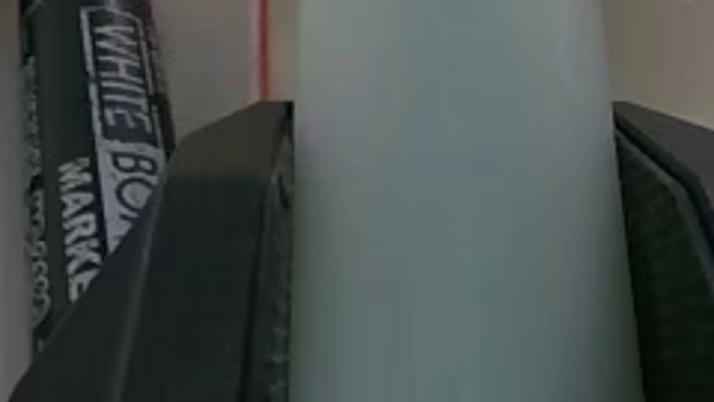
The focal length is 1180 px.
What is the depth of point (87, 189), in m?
0.131
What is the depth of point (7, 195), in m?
0.152
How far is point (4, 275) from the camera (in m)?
0.144
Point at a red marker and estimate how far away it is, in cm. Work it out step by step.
Position in the image: (90, 99)
Edges: (24, 87), (164, 81)
Size in the image = sqrt((164 - 24)**2 + (87 - 81)**2) = 140 px
Real size ~ 1.7 cm
Distance = focal length * real size / size in the image = 1180 * 1.7 / 140 = 14.3 cm
